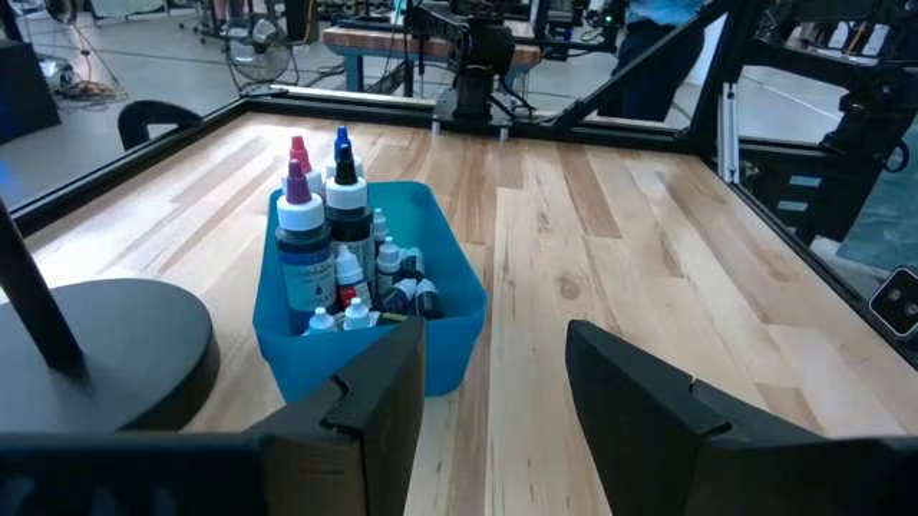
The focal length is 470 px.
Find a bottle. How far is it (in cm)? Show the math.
Pixel: (304, 231)
Edge pixels: (279, 250), (330, 240)
Apparent size = √((330 − 279)² + (250 − 240)²) = 52 px
Physical size ≈ 3.0 cm
Depth = focal length × physical size ÷ apparent size = 470 × 3.0 ÷ 52 = 27.1 cm
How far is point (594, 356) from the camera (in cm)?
9.0
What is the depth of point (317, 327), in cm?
27.5
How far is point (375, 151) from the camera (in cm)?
64.9
